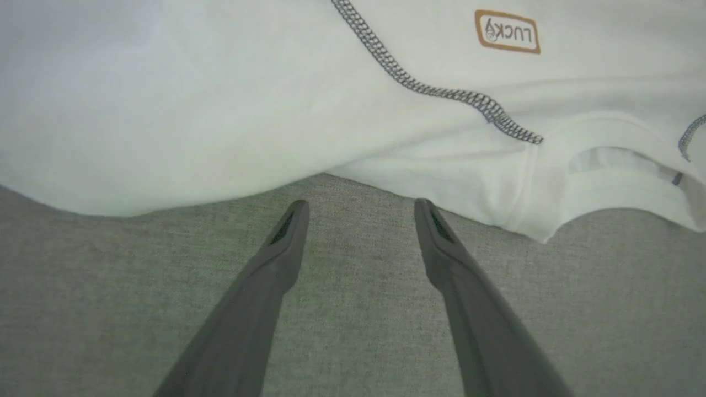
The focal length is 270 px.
Find the distance between the spot at pixel [619, 92] and the camera.
Answer:
approximately 155 mm
i need the depth for the spot at pixel [588, 301]
Answer:
approximately 147 mm
Under 300 mm from the camera, the spot at pixel [517, 76]?
Answer:
yep
Need depth of the spot at pixel [533, 55] from the camera.
Answer:
approximately 153 mm
Depth estimate for the spot at pixel [587, 98], please.
Answer:
approximately 156 mm
Find the depth of the spot at pixel [493, 145].
Answer:
approximately 141 mm
